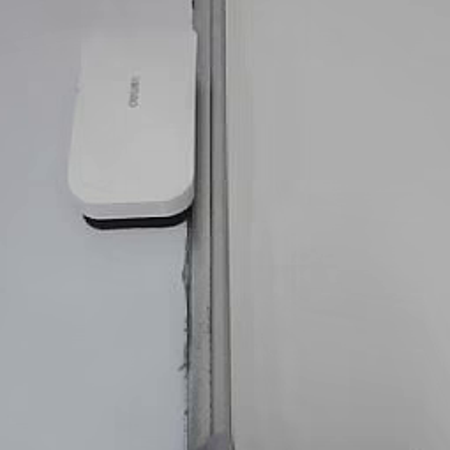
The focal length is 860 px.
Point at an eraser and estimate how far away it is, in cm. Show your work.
Position in the image: (135, 122)
Opposite edges: (73, 127), (195, 129)
Size in the image = √((195 − 73)² + (129 − 127)²) = 122 px
Actual size ≈ 6.0 cm
Distance from the camera = focal length × actual size / size in the image = 860 × 6.0 / 122 = 42.3 cm
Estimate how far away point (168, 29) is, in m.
0.487
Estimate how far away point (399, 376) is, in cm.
34.4
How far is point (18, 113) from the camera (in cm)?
45.3
